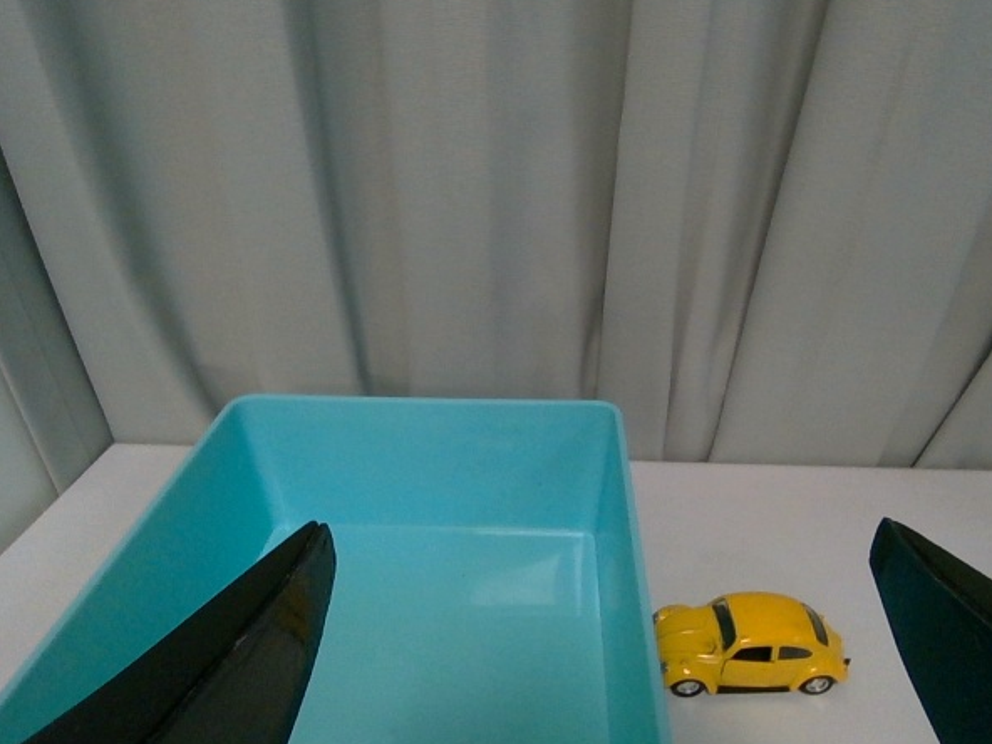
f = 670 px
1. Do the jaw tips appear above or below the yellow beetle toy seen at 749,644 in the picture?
above
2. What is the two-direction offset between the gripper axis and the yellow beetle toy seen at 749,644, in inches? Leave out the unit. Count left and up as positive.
(-4.0, -8.4)
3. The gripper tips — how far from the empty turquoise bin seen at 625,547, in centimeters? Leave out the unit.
23.0
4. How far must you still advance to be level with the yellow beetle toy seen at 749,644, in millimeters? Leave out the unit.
150
